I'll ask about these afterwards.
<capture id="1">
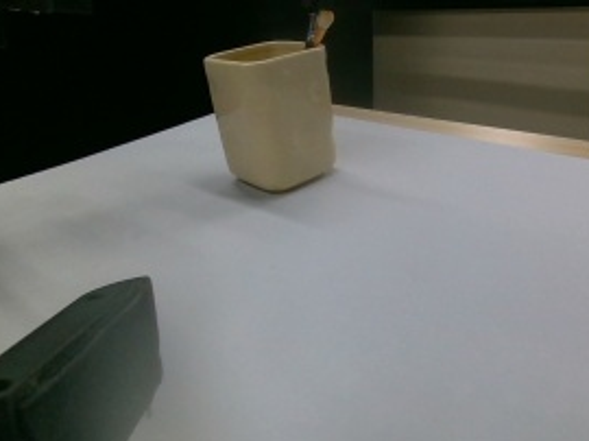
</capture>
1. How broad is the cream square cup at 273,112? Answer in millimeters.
95mm
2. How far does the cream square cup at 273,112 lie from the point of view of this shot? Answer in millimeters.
375mm
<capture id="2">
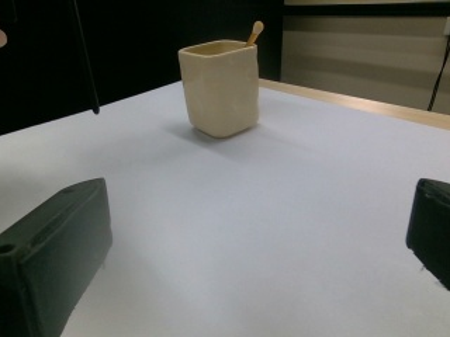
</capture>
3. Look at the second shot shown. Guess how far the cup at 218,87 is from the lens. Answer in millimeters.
370mm
